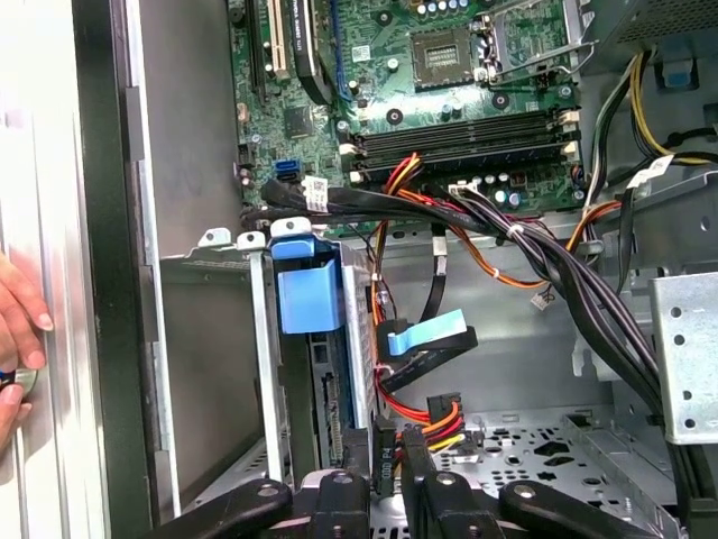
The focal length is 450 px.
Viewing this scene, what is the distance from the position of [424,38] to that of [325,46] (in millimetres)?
80

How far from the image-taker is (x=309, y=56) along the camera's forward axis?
0.261 metres

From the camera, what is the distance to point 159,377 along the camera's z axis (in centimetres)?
18.1

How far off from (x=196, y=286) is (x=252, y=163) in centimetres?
11.4

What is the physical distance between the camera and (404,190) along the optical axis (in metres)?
0.291

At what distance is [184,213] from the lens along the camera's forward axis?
0.823 feet

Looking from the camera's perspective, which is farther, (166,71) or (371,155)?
(371,155)

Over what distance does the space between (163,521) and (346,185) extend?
0.231 metres

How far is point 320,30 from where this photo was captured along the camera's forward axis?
267mm

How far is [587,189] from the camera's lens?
0.296 metres

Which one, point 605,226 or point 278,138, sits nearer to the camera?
point 605,226

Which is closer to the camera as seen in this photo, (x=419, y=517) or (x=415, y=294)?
(x=419, y=517)

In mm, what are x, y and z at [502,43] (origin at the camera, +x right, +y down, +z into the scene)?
(101, -160, 306)

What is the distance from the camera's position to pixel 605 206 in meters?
0.276

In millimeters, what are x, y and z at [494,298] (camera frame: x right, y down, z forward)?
(100, 17, 324)

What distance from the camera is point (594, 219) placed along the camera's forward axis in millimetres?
280

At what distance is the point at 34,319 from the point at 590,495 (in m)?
0.418

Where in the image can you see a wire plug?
(384, 446)
